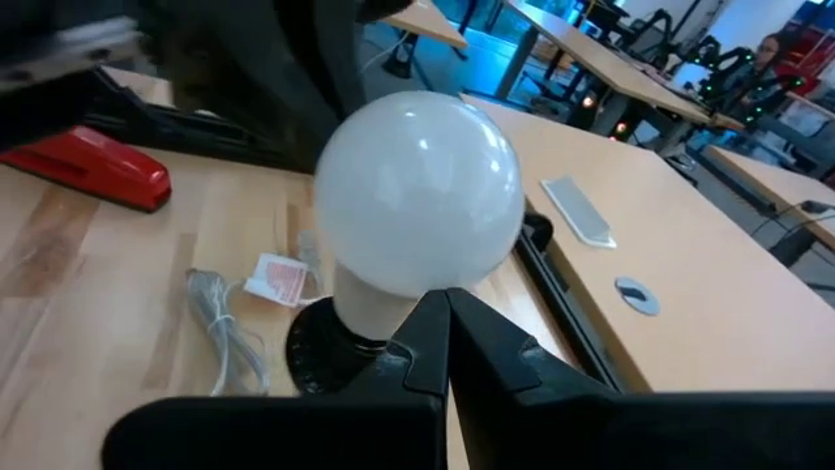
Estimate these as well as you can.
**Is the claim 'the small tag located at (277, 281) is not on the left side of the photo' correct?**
no

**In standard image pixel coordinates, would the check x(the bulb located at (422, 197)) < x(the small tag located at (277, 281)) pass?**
no

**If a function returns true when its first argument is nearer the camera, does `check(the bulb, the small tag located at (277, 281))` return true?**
yes

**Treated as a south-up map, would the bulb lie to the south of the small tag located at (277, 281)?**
yes

